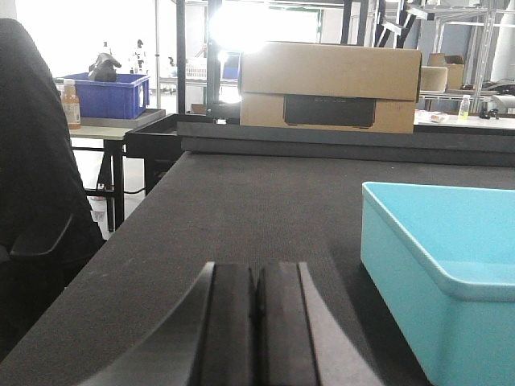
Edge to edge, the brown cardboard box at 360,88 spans 21 cm.
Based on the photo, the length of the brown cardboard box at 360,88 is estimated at 46 cm.
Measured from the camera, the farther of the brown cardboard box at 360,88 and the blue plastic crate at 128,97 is the blue plastic crate.
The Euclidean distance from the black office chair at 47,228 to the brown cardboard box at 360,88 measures 84 cm.
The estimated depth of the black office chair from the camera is 93 cm.
